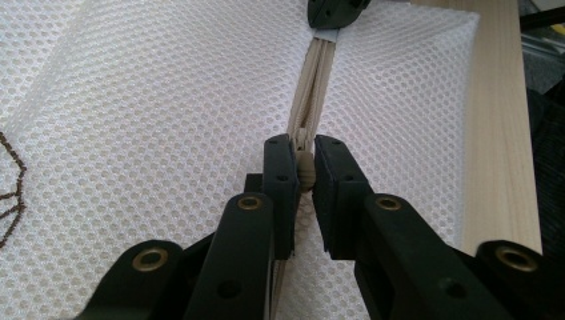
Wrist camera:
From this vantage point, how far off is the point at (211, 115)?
13.0 centimeters
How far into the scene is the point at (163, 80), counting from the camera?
13.2 centimeters
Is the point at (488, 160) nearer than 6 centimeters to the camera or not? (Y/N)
N
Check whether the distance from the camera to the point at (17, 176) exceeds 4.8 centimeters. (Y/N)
Y
